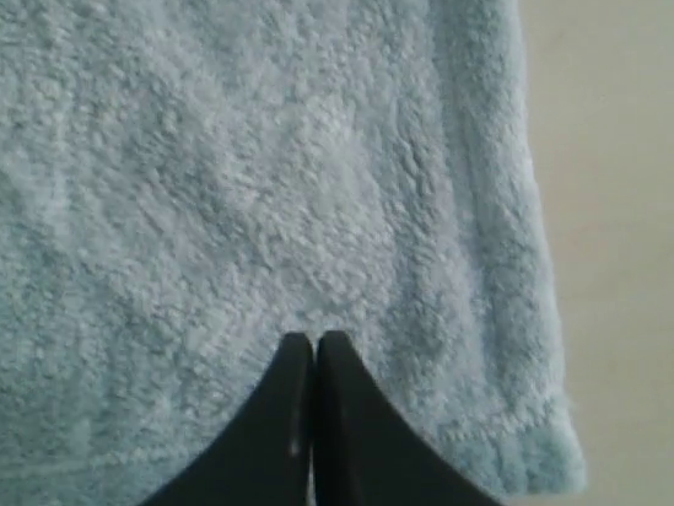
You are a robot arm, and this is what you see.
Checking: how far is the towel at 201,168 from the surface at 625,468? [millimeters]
136
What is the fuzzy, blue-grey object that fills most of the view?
It appears to be a soft, plush towel or similar cloth.
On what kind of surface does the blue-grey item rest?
A plain, smooth beige surface.
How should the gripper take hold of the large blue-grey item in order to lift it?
The gripper should pinch a fold or an edge firmly and lift slowly, since the item is limp and will sag.
